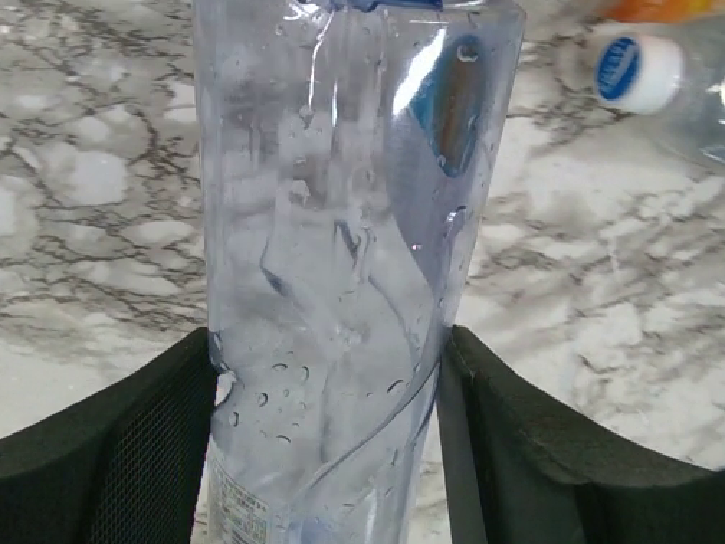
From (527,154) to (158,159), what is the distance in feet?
0.528

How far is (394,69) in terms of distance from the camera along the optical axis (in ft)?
0.280

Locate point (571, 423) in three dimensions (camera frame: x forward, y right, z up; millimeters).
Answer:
(88, 29, -21)

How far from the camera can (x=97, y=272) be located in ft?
0.806

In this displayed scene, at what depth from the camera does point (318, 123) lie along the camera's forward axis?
9.0cm

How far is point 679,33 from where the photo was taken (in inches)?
9.46

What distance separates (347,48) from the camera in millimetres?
85

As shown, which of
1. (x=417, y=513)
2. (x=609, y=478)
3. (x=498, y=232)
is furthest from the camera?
(x=417, y=513)

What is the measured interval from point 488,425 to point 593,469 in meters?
0.027

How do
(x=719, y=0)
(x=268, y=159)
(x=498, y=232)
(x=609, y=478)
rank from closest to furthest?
(x=609, y=478) < (x=268, y=159) < (x=719, y=0) < (x=498, y=232)

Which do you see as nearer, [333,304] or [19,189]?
[333,304]

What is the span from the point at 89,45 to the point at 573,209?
0.222 metres

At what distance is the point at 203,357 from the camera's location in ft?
0.423

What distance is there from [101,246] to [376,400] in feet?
0.554

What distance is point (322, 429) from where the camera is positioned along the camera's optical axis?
4.57 inches

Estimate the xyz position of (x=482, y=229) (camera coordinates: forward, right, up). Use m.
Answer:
(0.292, 0.056, 0.020)

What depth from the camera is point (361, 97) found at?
8.7cm

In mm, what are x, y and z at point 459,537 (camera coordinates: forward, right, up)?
(118, 18, -50)

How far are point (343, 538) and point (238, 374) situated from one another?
1.72 inches

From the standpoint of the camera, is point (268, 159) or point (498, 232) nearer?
point (268, 159)

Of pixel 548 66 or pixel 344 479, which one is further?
pixel 548 66

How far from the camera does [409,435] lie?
12.4 centimetres
